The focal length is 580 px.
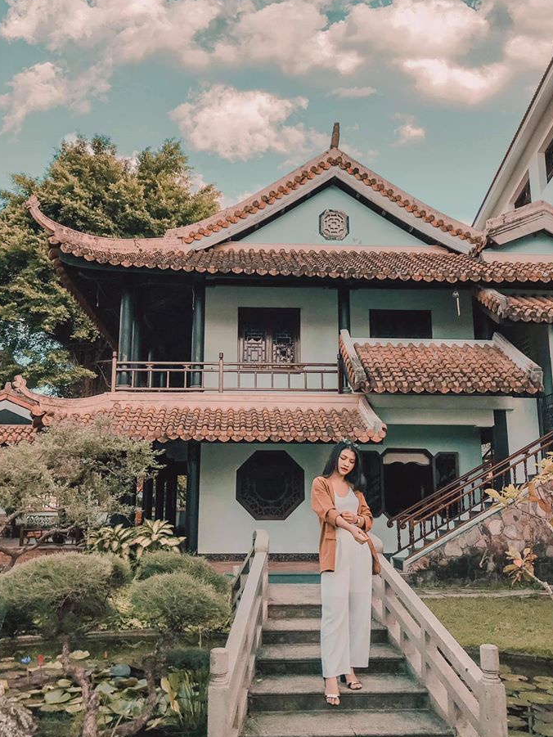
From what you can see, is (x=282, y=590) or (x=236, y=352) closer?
(x=282, y=590)

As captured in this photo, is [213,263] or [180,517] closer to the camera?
[213,263]

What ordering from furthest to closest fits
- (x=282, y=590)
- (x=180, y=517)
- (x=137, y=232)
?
(x=137, y=232) > (x=180, y=517) > (x=282, y=590)

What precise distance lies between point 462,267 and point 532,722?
27.1 ft

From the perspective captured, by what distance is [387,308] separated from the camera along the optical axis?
12.1 m

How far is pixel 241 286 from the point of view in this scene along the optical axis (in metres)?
11.7

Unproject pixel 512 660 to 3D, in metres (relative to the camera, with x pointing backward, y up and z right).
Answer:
(-6.18, -3.13, 2.53)

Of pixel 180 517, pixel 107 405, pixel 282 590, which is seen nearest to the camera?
pixel 282 590

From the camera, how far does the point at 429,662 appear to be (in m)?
4.65

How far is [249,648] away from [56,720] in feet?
5.79

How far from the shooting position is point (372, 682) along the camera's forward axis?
15.8ft

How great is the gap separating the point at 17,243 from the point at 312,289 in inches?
540

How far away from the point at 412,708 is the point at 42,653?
4.30 metres

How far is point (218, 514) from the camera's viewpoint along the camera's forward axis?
10.2m

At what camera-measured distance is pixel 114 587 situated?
5720 millimetres

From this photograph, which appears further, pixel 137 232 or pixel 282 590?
pixel 137 232

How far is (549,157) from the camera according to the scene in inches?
663

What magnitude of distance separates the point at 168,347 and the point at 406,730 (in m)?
11.9

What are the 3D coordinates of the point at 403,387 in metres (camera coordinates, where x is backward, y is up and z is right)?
(-9.50, -0.31, 2.09)

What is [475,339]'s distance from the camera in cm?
1167

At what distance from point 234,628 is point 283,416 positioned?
18.3ft

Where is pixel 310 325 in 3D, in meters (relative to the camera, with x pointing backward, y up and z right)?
(-11.71, 0.88, 0.69)

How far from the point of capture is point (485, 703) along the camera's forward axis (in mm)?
3814
